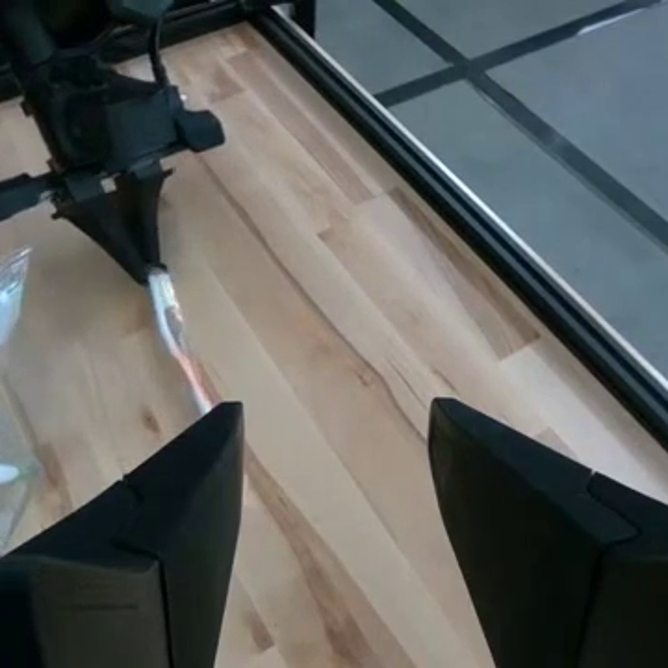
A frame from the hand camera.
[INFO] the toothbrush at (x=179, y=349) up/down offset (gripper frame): 105 millimeters down.
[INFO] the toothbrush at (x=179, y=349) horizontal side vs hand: Left.
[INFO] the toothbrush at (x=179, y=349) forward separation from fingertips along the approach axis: 293 millimeters.
